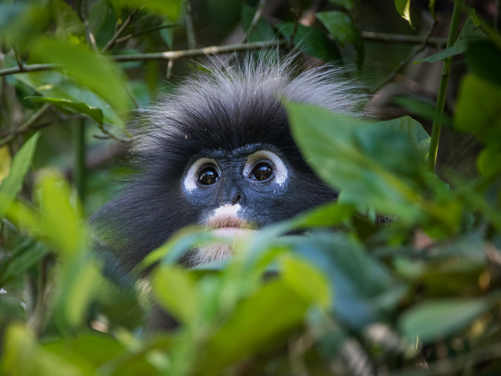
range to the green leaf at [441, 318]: 44.5 cm
